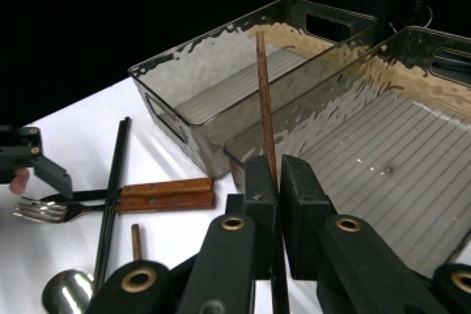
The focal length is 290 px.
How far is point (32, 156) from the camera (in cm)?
24.3
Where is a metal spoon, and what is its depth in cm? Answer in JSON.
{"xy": [67, 289], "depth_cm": 22.0}
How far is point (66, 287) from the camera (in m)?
0.220
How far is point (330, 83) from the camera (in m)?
0.266
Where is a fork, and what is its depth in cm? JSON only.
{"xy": [183, 194], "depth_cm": 27.8}
